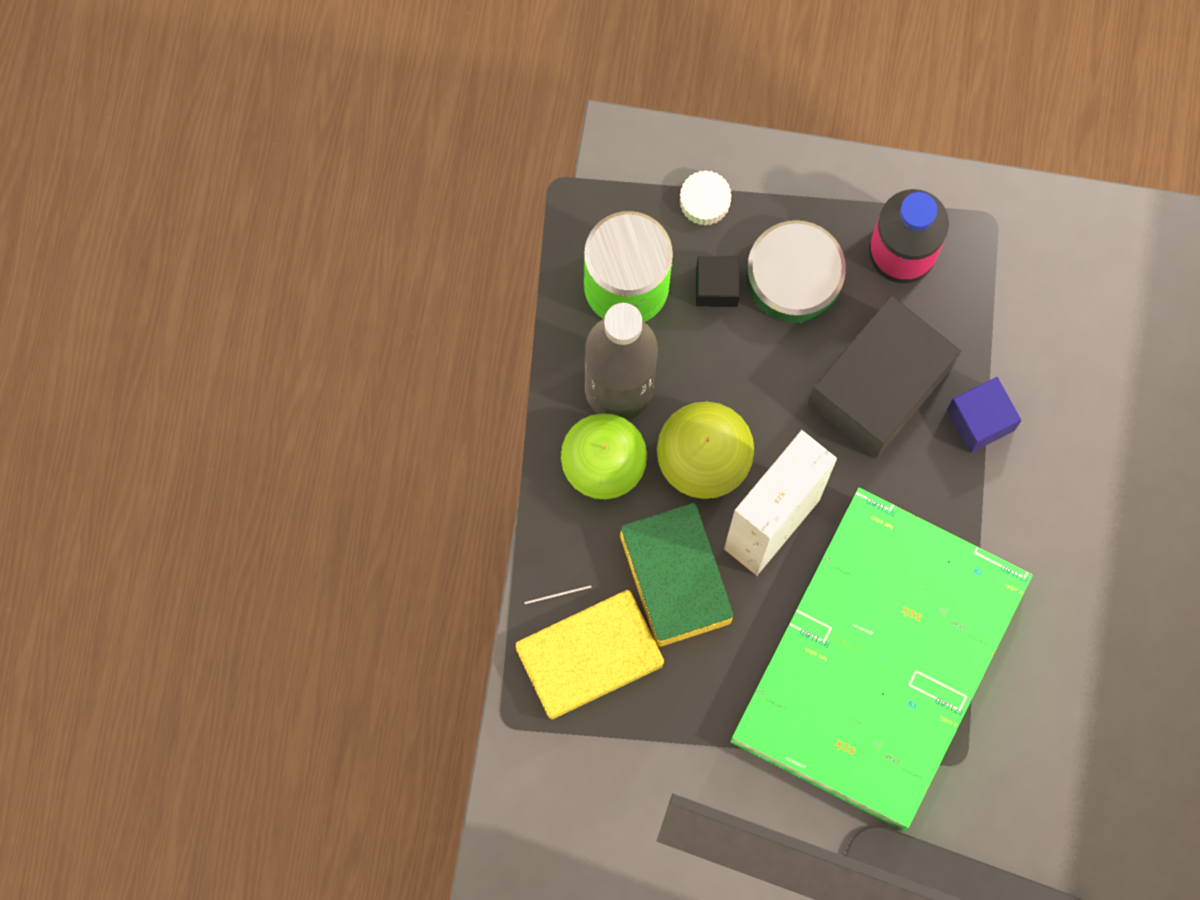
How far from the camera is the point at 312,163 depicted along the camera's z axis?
11.755 ft

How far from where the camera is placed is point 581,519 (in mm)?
2606

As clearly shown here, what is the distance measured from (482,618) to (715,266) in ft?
3.132

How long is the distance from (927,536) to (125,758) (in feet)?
4.009

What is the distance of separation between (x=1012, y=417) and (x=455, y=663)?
3.461ft

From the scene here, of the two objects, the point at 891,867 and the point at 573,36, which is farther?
the point at 573,36

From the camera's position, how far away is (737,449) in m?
2.549

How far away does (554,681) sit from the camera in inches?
100.33

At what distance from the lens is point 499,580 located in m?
3.481

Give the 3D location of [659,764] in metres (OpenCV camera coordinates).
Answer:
(0.050, 0.267, 2.564)

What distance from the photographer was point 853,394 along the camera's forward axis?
8.423ft

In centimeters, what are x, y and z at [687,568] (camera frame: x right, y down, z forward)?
(7.4, 10.0, 255.9)

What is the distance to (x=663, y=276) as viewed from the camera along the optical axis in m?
2.541

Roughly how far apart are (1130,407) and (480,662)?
1.060 m

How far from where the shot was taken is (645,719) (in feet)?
8.434

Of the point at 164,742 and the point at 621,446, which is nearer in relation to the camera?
the point at 621,446

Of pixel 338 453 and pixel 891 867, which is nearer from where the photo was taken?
pixel 891 867
